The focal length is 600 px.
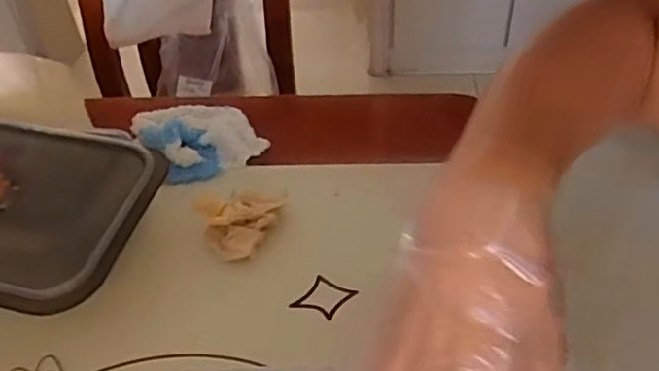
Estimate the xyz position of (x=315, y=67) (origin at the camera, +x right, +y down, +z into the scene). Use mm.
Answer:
(-48, -405, 2050)

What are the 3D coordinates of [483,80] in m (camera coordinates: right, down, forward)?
(0.565, -0.387, 2.193)

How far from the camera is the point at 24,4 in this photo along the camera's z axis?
2.131 meters

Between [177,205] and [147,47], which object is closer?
[177,205]

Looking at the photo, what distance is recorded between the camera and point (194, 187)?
0.544 m

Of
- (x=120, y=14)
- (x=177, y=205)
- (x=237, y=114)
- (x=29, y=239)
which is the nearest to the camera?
(x=29, y=239)

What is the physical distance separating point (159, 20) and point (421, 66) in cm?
123.5

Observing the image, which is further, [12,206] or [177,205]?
[177,205]

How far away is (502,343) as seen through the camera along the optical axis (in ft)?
0.677

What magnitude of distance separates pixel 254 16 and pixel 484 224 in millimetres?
945

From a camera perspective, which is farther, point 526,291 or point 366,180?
point 366,180

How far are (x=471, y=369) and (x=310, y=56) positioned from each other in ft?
6.295

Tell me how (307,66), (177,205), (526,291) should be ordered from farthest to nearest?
(307,66), (177,205), (526,291)

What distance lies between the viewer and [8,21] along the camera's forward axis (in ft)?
6.929

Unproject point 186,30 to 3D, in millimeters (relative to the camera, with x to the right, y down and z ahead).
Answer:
(-269, -291, 1123)

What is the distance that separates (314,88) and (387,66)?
28.1 centimetres

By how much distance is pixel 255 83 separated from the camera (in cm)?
113.2

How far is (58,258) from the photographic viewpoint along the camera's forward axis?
412mm

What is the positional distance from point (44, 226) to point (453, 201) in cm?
32.3

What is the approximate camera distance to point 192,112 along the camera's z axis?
0.621 metres

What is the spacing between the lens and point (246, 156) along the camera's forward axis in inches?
22.10

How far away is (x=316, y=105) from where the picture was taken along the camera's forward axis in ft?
2.059

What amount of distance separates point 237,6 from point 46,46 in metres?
1.497
